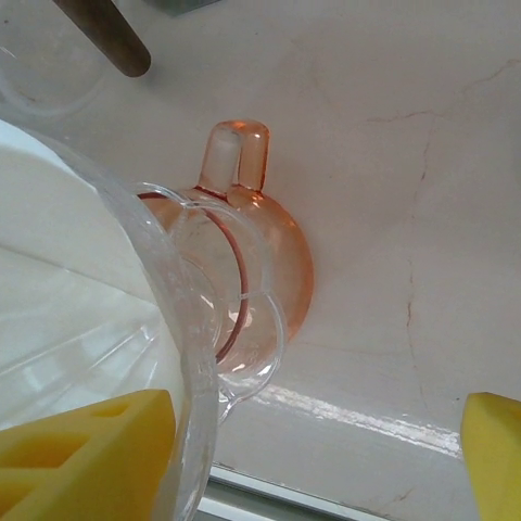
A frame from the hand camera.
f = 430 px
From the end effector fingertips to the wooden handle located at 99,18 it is 19.6 cm.
